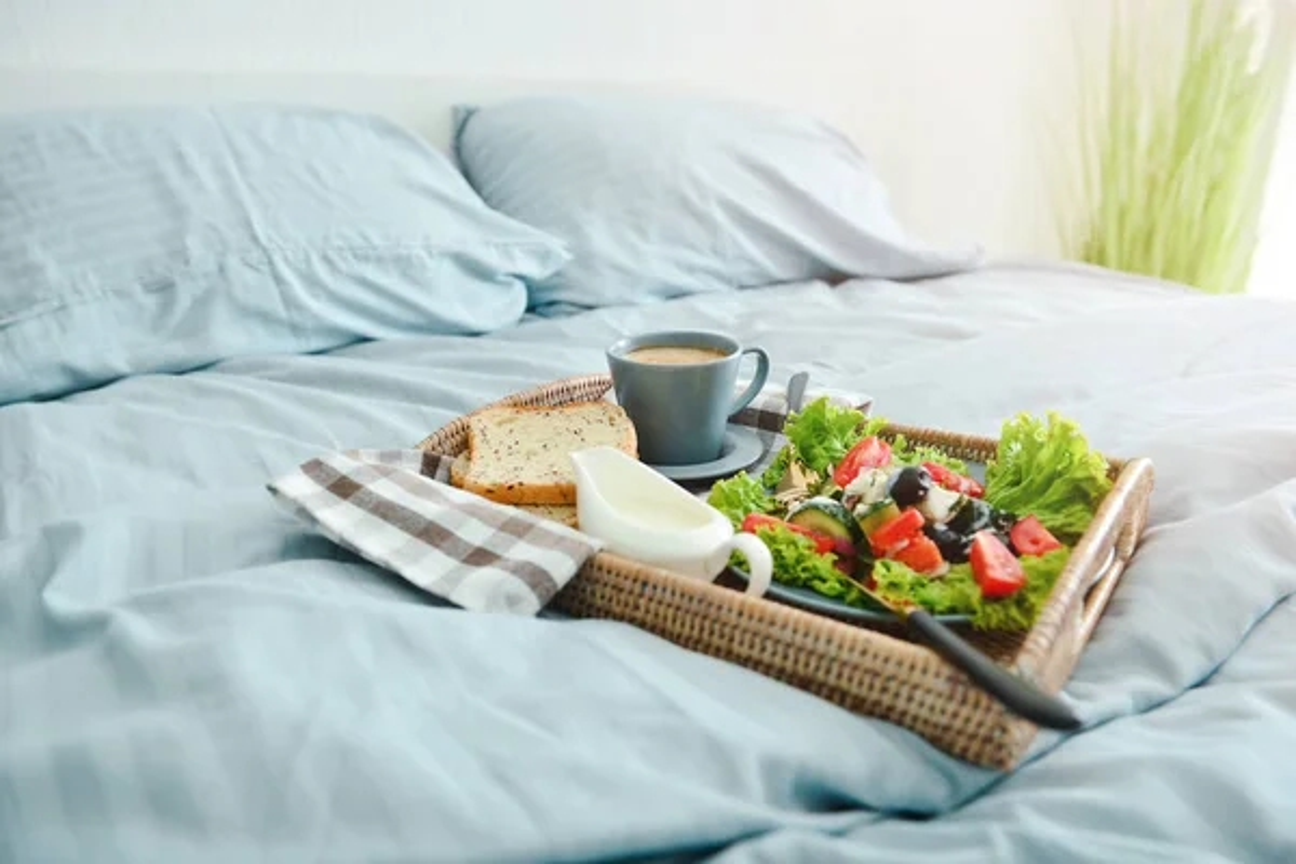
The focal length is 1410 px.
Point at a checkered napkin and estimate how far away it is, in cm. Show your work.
Location: (463, 523)
Opposite edges: (320, 532), (869, 402)
Span in pixels = √((869 - 320)² + (532 - 402)²) = 564 px
Physical span ≈ 33.1 cm
Depth = focal length × physical span / span in pixels = 1410 × 33.1 / 564 = 82.8 cm
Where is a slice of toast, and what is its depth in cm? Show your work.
Location: (538, 450)
Opposite edges: (452, 476), (629, 422)
Span in pixels = √((629 - 452)² + (476 - 422)²) = 185 px
Physical span ≈ 12.4 cm
Depth = focal length × physical span / span in pixels = 1410 × 12.4 / 185 = 94.5 cm
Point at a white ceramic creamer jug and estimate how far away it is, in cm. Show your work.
Location: (659, 519)
Opposite edges: (573, 467), (770, 577)
Span in pixels = √((770 - 573)² + (577 - 467)²) = 226 px
Physical span ≈ 12.9 cm
Depth = focal length × physical span / span in pixels = 1410 × 12.9 / 226 = 80.5 cm
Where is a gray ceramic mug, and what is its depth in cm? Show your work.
Location: (681, 392)
Opposite edges: (621, 405), (767, 370)
Span in pixels = √((767 - 621)² + (405 - 370)²) = 150 px
Physical span ≈ 10.2 cm
Depth = focal length × physical span / span in pixels = 1410 × 10.2 / 150 = 95.9 cm
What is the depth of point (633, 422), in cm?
97.0
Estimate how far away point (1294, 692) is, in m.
0.751
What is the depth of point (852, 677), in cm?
69.8
